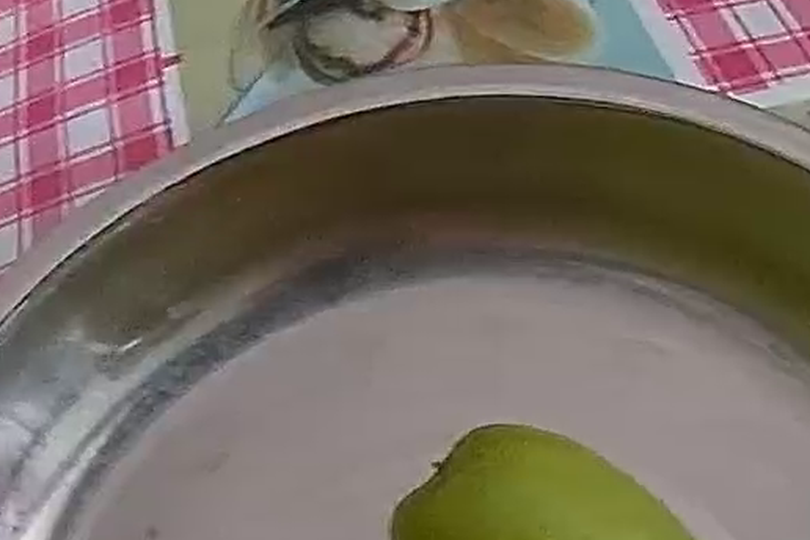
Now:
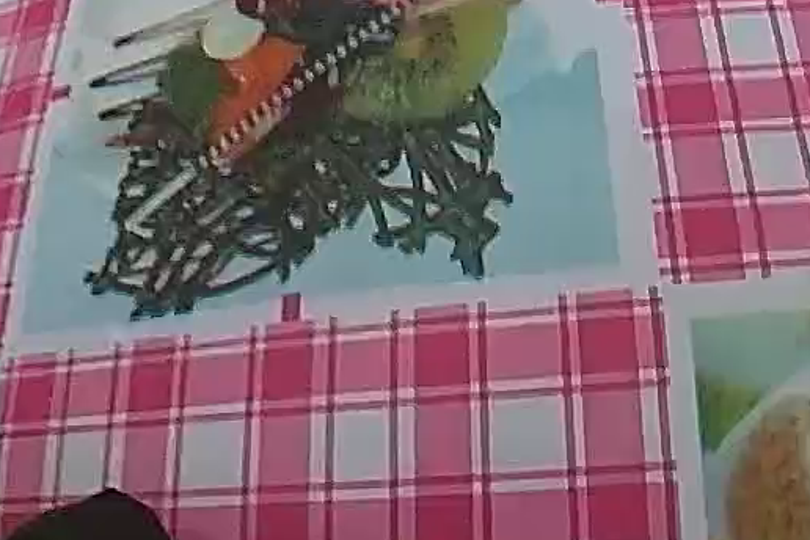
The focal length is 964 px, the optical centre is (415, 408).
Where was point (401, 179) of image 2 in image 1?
out of view
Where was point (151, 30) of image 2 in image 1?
out of view
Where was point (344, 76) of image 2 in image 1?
out of view
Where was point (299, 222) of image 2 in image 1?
out of view
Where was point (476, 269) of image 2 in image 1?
out of view
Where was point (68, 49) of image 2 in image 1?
out of view
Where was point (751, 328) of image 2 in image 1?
out of view
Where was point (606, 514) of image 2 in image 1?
out of view
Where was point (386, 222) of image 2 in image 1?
out of view
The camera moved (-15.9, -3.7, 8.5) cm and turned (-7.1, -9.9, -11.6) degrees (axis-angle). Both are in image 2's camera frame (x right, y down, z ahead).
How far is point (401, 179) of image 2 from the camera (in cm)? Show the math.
In image 1: out of view, so can't triangulate
Depth ≈ 16.3 cm
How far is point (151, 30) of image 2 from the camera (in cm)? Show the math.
In image 1: out of view, so can't triangulate
Depth ≈ 19.0 cm
